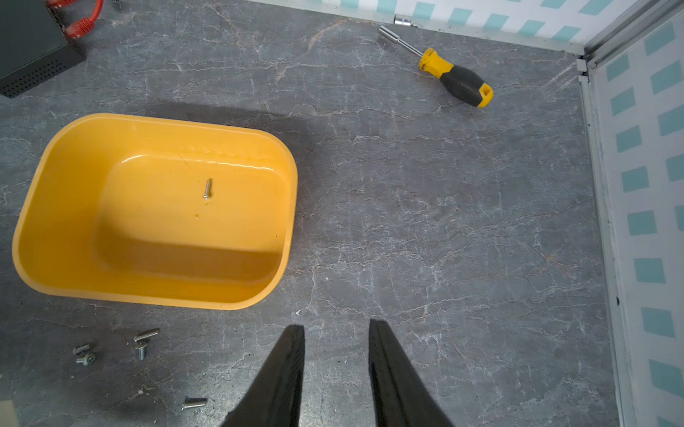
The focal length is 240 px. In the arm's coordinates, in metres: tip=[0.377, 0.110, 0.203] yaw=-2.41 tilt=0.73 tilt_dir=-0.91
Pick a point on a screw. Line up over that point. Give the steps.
Screw: pixel (86, 359)
Where the gripper would land: (327, 299)
Error right in the image ≈ -0.246 m
Error up in the image ≈ -0.056 m
Image right, in the arm's axes = (cos(yaw), sin(yaw)) = (cos(-2.41), sin(-2.41)) = (-0.744, -0.668)
Image up, in the arm's axes = (-sin(yaw), cos(yaw)) = (0.668, -0.744)
Move = error right · image right + error up · image up = -0.246 · (-0.744, -0.668) + (-0.056) · (0.668, -0.744) = (0.146, 0.206) m
Target = tip + move = (0.377, 0.110) + (0.146, 0.206) = (0.523, 0.316) m
Distance to move = √(0.146² + 0.206²) = 0.252 m
Lined up before moving (within 0.02 m)? 0.252 ≥ 0.02, so no
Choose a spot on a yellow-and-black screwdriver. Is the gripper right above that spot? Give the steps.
Yellow-and-black screwdriver: pixel (461, 82)
Where the gripper would land: (327, 299)
Error right in the image ≈ 0.178 m
Error up in the image ≈ 0.266 m
Image right, in the arm's axes = (cos(yaw), sin(yaw)) = (cos(-2.41), sin(-2.41)) = (-0.744, -0.668)
Image up, in the arm's axes = (-sin(yaw), cos(yaw)) = (0.668, -0.744)
Move = error right · image right + error up · image up = 0.178 · (-0.744, -0.668) + 0.266 · (0.668, -0.744) = (0.045, -0.317) m
Target = tip + move = (0.377, 0.110) + (0.045, -0.317) = (0.422, -0.207) m
Distance to move = √(0.045² + (-0.317)²) = 0.320 m
Lined up (within 0.02 m)? 0.320 ≥ 0.02, so no
